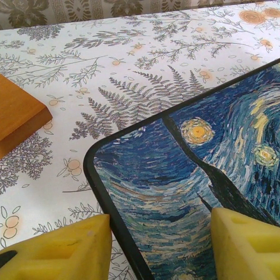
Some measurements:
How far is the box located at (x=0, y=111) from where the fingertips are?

19.3 centimeters

